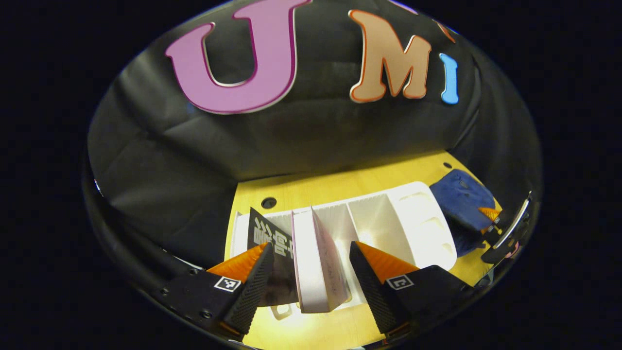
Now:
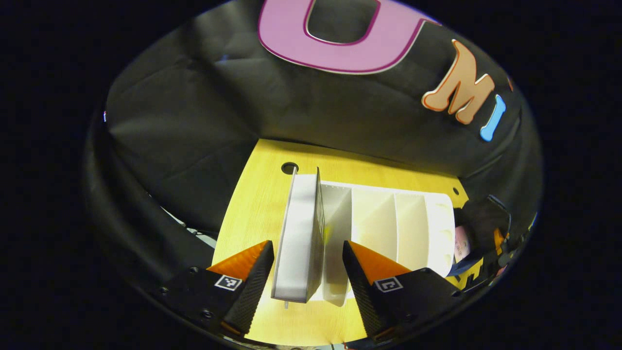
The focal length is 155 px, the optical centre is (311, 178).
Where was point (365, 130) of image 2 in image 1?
[319, 146]
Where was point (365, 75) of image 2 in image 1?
[283, 98]
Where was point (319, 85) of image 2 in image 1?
[252, 124]
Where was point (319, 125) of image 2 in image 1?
[275, 158]
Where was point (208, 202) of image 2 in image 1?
[215, 248]
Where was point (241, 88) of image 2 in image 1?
[197, 147]
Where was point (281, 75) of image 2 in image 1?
[220, 127]
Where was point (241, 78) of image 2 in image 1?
[192, 140]
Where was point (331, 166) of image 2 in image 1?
[306, 189]
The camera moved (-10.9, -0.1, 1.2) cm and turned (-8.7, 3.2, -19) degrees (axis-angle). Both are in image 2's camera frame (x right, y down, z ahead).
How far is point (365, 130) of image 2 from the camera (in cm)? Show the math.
Match in image 1: (319, 146)
Lens distortion: too large to triangulate
Depth ≈ 39.2 cm
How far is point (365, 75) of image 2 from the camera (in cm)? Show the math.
Match in image 1: (283, 98)
Lens distortion: too large to triangulate
Depth ≈ 23.0 cm
